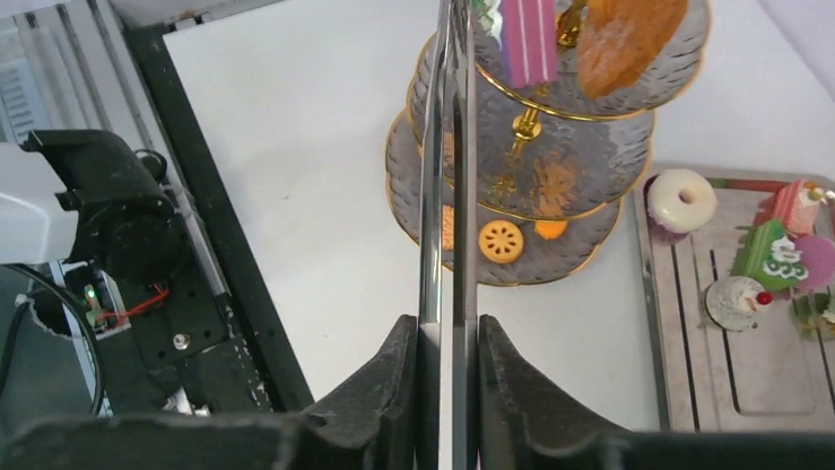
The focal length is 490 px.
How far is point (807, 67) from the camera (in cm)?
61.0
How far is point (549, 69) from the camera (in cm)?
27.6
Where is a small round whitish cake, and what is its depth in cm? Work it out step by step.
Position in the image: (736, 296)
Edge pixels: (717, 323), (752, 279)
Size in the image = √((752 − 717)² + (323 − 279)²) = 56 px
Actual size ≈ 5.5 cm
Depth = focal length × actual size / size in the image = 490 × 5.5 / 56 = 48.1 cm
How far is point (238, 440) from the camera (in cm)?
3.3
